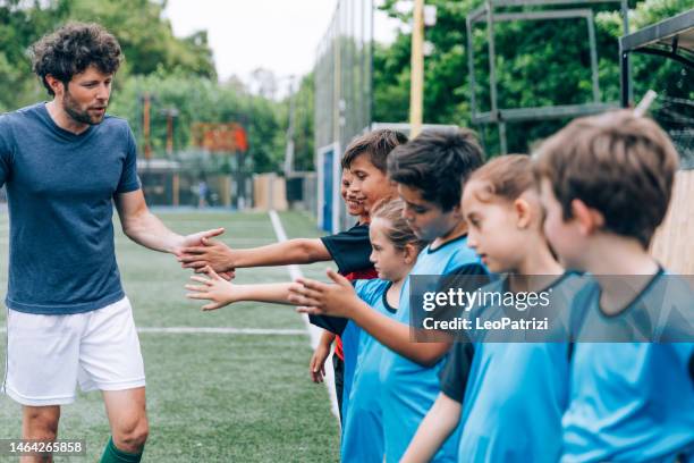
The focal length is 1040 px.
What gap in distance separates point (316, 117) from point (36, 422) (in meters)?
37.7

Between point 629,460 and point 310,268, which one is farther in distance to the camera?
point 310,268

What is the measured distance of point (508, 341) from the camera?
242 centimetres

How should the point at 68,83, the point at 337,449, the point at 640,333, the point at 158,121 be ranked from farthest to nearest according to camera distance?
1. the point at 158,121
2. the point at 337,449
3. the point at 68,83
4. the point at 640,333

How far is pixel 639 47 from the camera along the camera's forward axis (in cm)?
649

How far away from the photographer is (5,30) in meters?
28.2

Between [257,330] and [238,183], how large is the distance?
3836 cm

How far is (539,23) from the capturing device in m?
24.9

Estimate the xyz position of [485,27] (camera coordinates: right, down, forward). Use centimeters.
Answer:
(335, -491, 2519)

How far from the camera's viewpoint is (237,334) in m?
10.3

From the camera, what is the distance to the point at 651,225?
6.66 feet

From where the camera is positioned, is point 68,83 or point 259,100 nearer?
point 68,83

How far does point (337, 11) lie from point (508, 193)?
2617cm

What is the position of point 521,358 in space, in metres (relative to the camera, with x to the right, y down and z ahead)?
(0.39, 0.29, 2.37)

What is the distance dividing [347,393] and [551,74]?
2102 centimetres

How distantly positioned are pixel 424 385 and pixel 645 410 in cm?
98

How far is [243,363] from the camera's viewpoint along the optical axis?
8.72 metres

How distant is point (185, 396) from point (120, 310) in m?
3.09

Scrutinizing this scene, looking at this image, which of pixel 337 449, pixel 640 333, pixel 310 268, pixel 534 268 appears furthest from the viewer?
pixel 310 268

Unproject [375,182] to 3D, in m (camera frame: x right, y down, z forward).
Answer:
(0.11, -0.18, 3.89)

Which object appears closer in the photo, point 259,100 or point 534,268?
point 534,268

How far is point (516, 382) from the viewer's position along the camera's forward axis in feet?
7.73

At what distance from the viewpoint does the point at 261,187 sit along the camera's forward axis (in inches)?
2124
